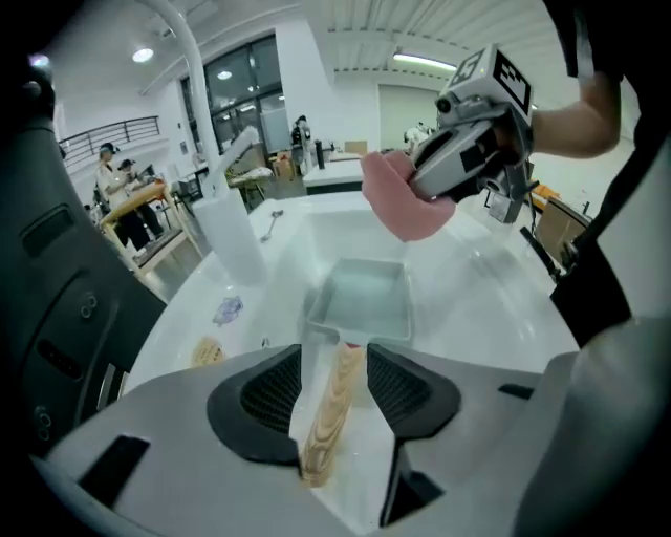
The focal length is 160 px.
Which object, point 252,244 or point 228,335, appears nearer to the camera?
point 228,335

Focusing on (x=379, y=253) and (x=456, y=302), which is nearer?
(x=456, y=302)

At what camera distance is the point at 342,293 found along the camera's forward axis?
347mm

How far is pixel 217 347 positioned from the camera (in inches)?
5.22

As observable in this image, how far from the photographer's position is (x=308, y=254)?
36.6cm

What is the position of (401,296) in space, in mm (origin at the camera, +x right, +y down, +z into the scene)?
(137, 63, 328)

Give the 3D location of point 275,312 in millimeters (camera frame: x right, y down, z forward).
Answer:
(-88, 63, 208)

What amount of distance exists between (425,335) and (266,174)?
184.8cm

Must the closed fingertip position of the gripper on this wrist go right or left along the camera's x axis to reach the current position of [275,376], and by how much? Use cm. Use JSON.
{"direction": "left", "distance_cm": 4.4}

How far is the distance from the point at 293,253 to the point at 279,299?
10.0 cm

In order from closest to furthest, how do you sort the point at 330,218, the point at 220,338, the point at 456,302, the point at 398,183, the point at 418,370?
the point at 418,370, the point at 398,183, the point at 220,338, the point at 456,302, the point at 330,218

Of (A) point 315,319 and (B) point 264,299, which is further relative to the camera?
(A) point 315,319

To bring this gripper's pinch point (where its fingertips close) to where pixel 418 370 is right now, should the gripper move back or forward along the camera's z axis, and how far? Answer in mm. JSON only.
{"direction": "back", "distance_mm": 42}

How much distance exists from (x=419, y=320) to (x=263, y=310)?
30.2cm

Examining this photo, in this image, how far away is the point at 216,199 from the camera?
0.132 m

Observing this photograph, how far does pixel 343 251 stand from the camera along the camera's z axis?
40.5 cm

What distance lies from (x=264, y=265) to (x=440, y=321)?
1.135ft

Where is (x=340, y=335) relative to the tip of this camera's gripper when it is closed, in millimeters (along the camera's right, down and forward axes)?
(-5, 51, 122)

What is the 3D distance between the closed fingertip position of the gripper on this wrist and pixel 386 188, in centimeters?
12.5

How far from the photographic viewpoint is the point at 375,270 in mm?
384

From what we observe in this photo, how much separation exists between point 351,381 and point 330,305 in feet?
0.503

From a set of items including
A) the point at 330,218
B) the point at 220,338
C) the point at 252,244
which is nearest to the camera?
the point at 220,338

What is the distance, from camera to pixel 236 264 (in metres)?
0.178

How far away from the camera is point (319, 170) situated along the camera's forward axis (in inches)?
37.11

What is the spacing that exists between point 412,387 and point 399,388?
11 mm

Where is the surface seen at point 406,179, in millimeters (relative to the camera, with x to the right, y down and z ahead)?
(58, -75, 119)

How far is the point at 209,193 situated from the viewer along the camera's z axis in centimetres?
13.1
